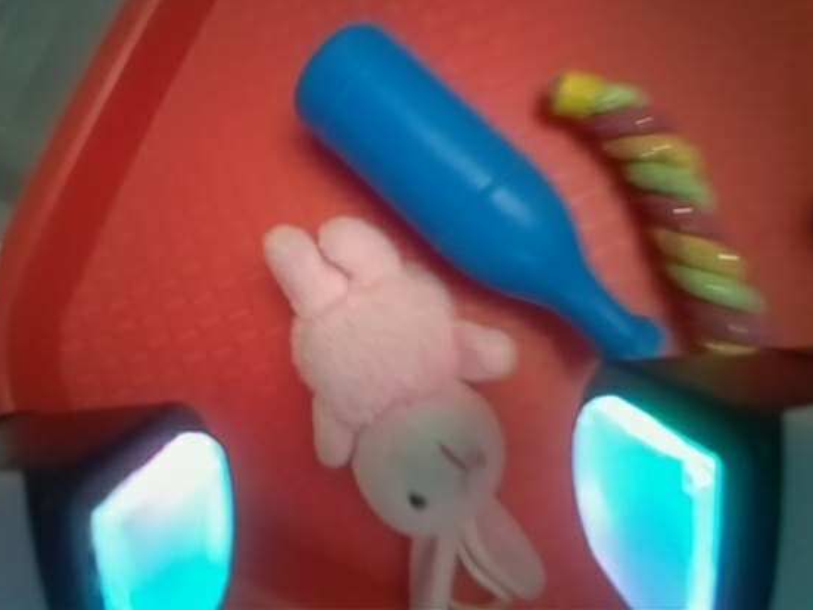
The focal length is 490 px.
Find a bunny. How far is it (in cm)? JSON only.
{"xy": [386, 355], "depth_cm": 10.4}
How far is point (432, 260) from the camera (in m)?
0.136
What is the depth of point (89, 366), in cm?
13.2
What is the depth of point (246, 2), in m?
0.148
